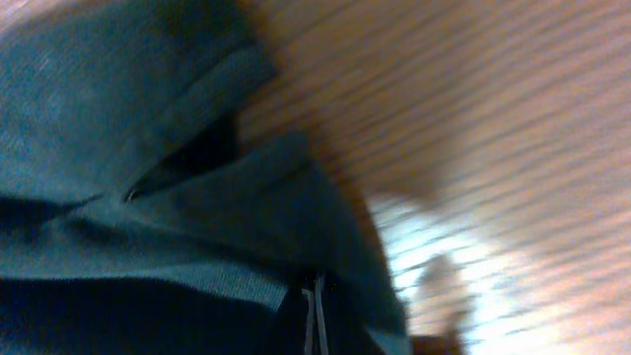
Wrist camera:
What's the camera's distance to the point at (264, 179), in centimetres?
~8.5 cm.

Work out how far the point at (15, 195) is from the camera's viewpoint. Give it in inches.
~3.7 in.

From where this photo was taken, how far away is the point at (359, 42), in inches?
~3.0 in.

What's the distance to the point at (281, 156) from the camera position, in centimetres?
~8.3 cm.

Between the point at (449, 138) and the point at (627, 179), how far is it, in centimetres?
~4.6 cm.

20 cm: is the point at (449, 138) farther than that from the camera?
No.

